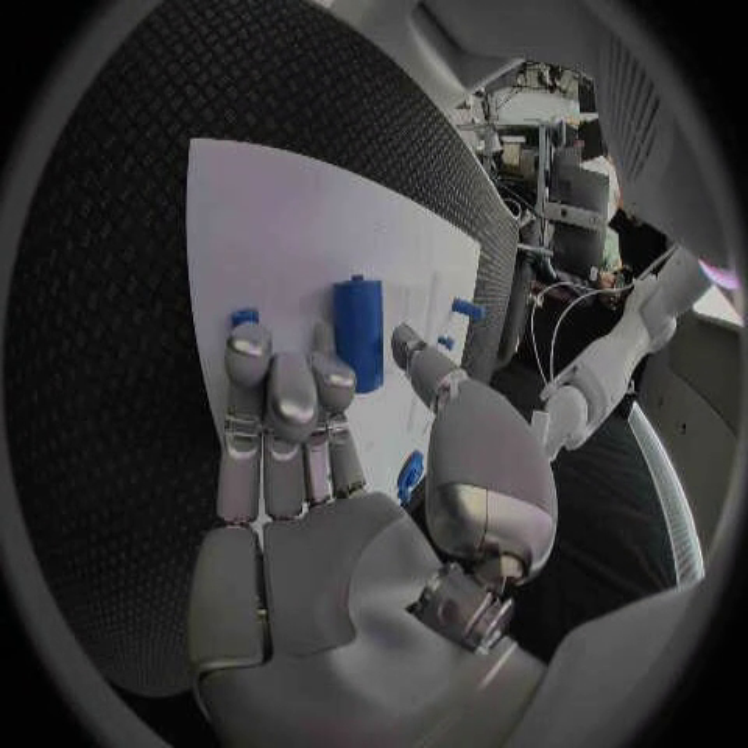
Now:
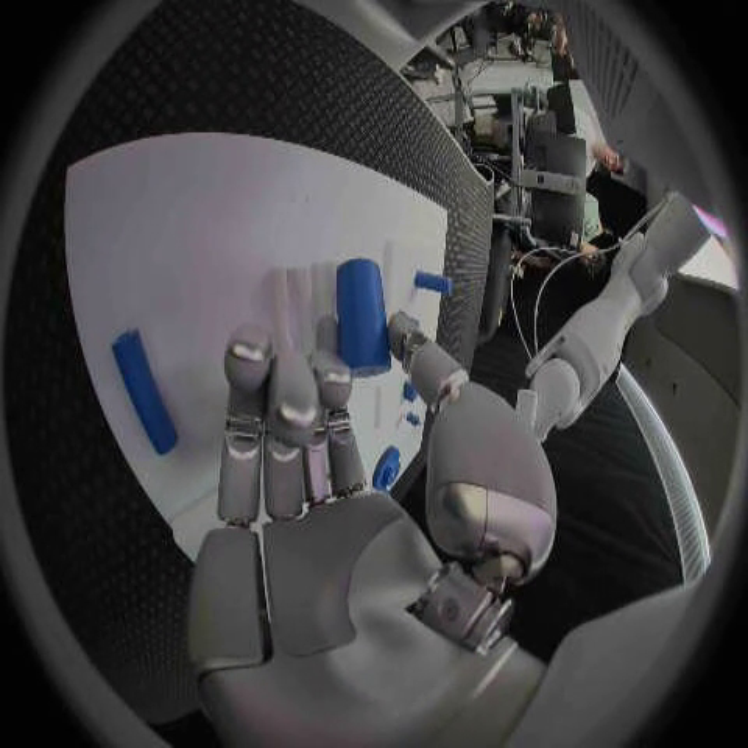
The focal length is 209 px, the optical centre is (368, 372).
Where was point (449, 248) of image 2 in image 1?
[479, 277]
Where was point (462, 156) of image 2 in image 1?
[493, 191]
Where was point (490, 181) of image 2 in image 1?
[517, 216]
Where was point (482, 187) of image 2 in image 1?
[509, 221]
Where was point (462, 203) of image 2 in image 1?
[490, 235]
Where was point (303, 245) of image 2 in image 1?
[374, 267]
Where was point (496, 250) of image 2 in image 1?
[518, 278]
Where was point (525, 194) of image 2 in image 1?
[549, 225]
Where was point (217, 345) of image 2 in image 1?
[303, 337]
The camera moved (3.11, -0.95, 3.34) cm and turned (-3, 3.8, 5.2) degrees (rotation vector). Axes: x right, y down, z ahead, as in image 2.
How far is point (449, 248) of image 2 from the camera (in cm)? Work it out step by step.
In image 1: (479, 277)
Lens distortion: too large to triangulate
Depth ≈ 31.2 cm
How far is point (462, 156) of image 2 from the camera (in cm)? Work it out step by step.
In image 1: (493, 191)
Lens distortion: too large to triangulate
Depth ≈ 27.4 cm
